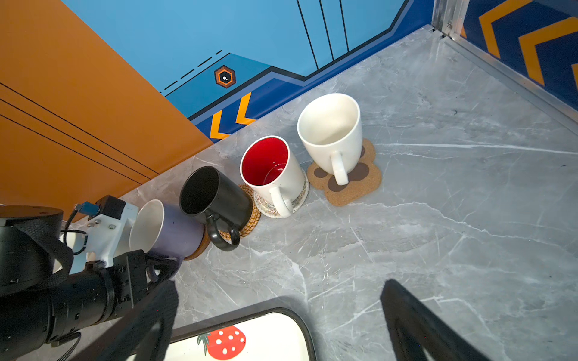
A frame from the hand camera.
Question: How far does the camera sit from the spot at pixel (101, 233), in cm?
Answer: 26.8

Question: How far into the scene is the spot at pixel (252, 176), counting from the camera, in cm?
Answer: 33.6

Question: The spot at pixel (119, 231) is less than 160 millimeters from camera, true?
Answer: No.

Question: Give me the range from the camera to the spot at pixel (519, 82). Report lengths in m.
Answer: 0.335

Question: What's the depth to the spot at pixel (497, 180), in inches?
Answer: 9.9

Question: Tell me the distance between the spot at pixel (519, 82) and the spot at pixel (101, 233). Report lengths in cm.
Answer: 67.1

